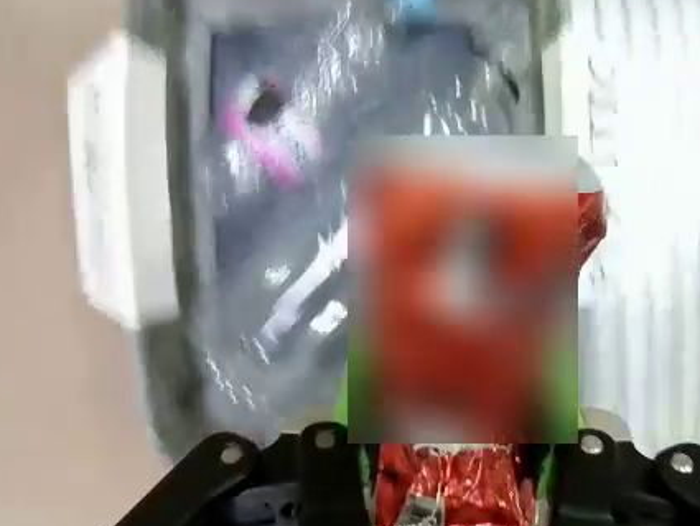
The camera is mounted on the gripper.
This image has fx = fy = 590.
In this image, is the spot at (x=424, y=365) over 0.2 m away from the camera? no
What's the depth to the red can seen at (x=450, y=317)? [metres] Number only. 0.113
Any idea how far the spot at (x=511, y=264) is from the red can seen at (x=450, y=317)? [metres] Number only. 0.016
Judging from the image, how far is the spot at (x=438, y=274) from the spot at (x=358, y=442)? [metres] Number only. 0.037
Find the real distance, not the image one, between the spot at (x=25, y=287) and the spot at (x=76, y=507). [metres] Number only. 0.170
